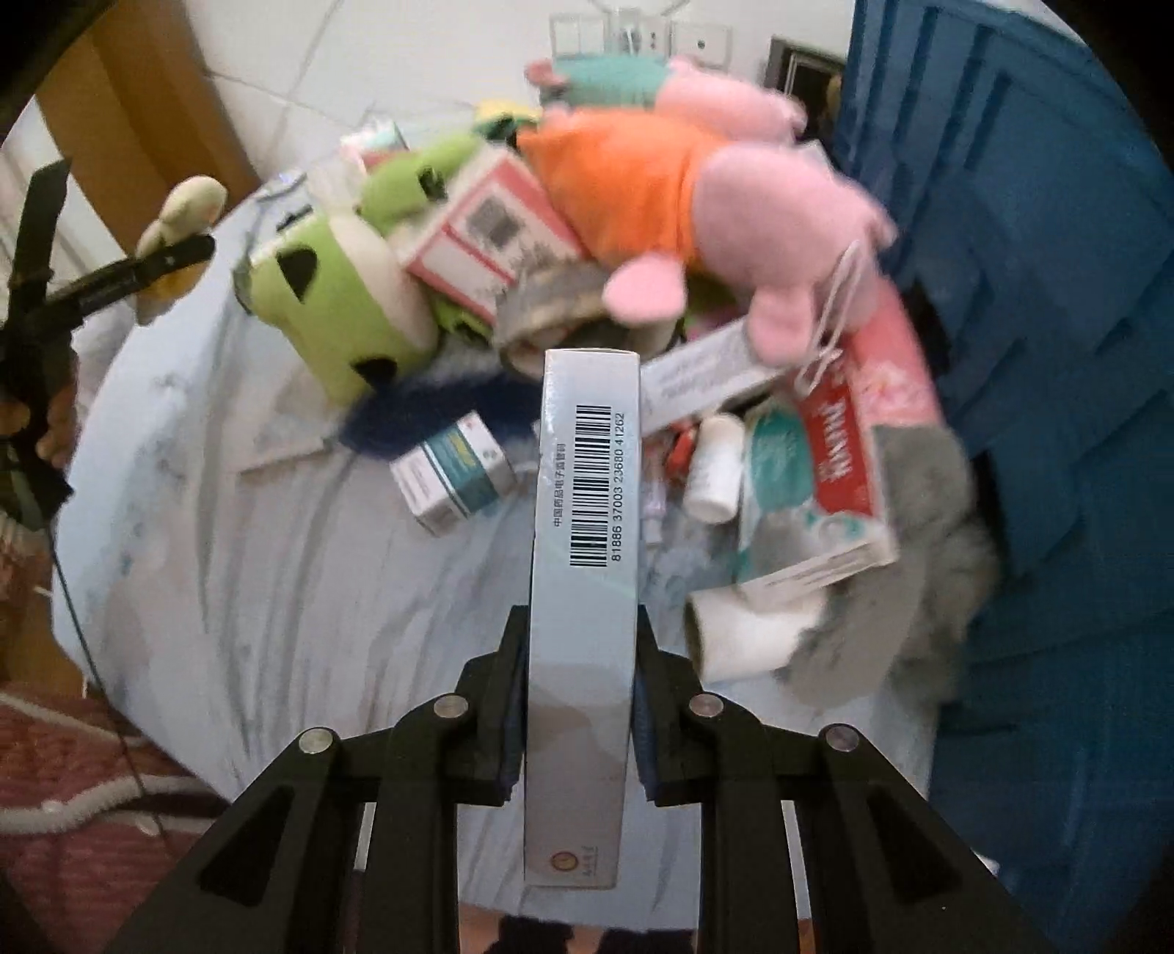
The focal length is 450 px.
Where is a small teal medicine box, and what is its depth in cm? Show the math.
Position in the image: (456, 476)
Opposite edges: (408, 504), (499, 446)
Span in the image = √((499 − 408)² + (504 − 446)²) = 108 px
True span ≈ 5.7 cm
Distance = focal length × true span / span in the image = 450 × 5.7 / 108 = 23.8 cm
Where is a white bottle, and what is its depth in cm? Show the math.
Position in the image: (716, 469)
Opposite edges: (708, 524), (723, 413)
Span in the image = √((723 − 708)² + (524 − 413)²) = 112 px
True span ≈ 5.6 cm
Distance = focal length × true span / span in the image = 450 × 5.6 / 112 = 22.5 cm
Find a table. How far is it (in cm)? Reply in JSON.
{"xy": [221, 550], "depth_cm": 24.7}
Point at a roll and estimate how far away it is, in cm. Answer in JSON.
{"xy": [742, 635], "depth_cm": 18.0}
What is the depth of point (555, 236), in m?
0.222
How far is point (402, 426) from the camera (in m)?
0.260
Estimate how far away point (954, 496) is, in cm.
14.6
